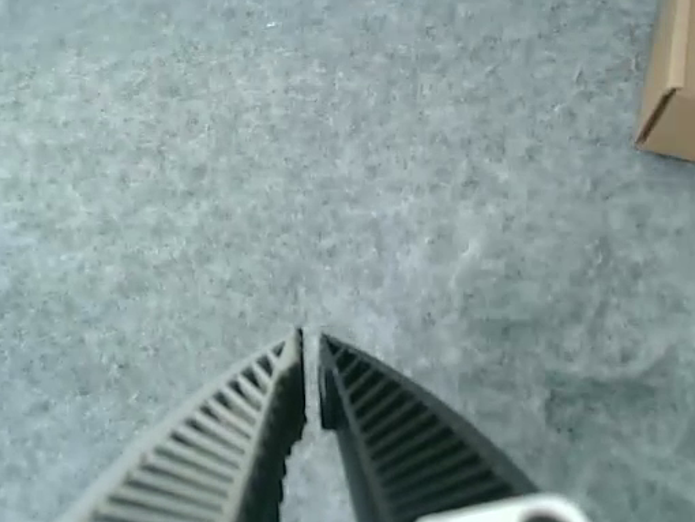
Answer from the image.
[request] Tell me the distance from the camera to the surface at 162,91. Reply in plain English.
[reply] I'd estimate 27.8 centimeters.
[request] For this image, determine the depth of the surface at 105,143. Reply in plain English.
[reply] It's roughly 27.4 centimeters from the lens.
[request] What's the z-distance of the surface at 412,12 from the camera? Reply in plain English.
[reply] 26.9 centimeters, roughly.
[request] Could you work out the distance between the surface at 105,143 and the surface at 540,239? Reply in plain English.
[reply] Around 19.0 centimeters.
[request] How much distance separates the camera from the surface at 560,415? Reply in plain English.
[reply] That's 21.6 centimeters.
